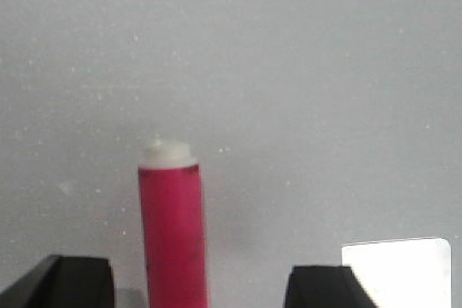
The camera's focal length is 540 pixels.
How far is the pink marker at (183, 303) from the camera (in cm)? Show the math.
Real span ≈ 1.5 cm
Edge pixels: (150, 305), (208, 302)
Span in pixels = √((208 - 150)² + (305 - 302)²) = 58 px
Depth = focal length × real span / span in pixels = 540 × 1.5 / 58 = 14.0 cm
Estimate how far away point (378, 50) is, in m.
0.149
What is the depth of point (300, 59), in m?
0.148
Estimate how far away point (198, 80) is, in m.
0.146
